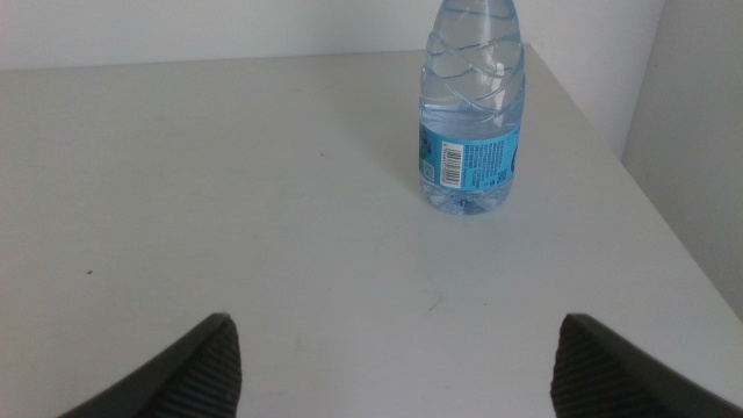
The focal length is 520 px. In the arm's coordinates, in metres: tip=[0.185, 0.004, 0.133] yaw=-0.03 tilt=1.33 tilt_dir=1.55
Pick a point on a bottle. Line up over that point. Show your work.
Bottle: at (473, 80)
Where the gripper would land: below the picture
Offset right in the picture ~ 0.052 m
Offset up in the picture ~ 0.216 m
Picture right, in the arm's axes = (cos(yaw), sin(yaw)) = (cos(-0.03), sin(-0.03)) = (1.000, -0.030)
Picture up, in the arm's axes = (-sin(yaw), cos(yaw)) = (0.030, 1.000)
Move = offset right * picture right + offset up * picture up = 0.052 * (1.000, -0.030) + 0.216 * (0.030, 1.000) = (0.058, 0.214) m
Target = tip + move = (0.185, 0.004) + (0.058, 0.214) = (0.243, 0.218) m
Length of the move = sqrt(0.058**2 + 0.214**2) = 0.222 m
Lined up before the move (within 0.02 m)? 0.222 >= 0.02, so no
